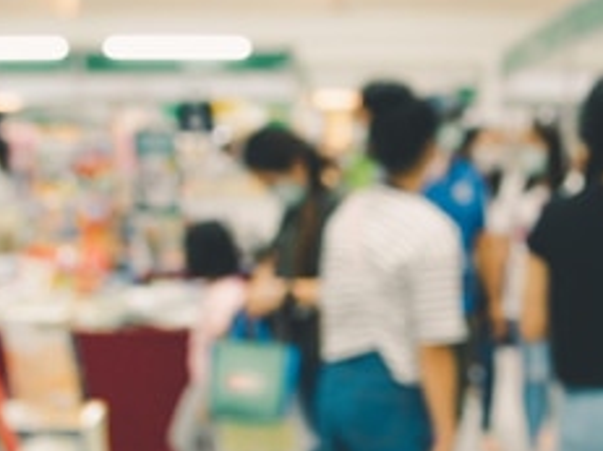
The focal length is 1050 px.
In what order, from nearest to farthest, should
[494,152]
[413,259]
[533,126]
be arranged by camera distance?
[413,259] < [533,126] < [494,152]

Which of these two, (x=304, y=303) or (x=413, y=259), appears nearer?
(x=413, y=259)

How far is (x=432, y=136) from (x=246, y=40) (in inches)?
394

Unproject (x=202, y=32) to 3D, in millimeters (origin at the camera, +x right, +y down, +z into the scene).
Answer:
(-1124, -2233, 12326)

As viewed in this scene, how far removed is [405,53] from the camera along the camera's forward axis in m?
12.2

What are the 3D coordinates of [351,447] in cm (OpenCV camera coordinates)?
(12, 52, 247)

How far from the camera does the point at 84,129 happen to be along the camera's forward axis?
22.4ft

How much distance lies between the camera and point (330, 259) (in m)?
2.48

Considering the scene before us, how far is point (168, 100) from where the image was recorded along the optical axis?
7164 millimetres

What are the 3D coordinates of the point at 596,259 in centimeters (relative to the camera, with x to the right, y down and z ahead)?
(61, 7, 212)

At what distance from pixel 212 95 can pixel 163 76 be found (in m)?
0.63

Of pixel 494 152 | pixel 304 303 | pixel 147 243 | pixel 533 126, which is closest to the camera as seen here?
pixel 304 303

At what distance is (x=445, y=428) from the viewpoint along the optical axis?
2380mm

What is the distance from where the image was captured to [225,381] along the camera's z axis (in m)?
3.13

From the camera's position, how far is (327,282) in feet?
8.20

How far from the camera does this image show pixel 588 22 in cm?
611

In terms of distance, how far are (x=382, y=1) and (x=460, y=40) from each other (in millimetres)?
1022

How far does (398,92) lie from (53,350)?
997 mm

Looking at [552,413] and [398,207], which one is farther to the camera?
[552,413]

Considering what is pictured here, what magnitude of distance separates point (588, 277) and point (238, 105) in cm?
487

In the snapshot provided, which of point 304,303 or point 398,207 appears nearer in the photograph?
point 398,207

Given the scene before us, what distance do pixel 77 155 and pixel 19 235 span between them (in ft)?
2.01

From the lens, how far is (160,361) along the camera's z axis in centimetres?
445
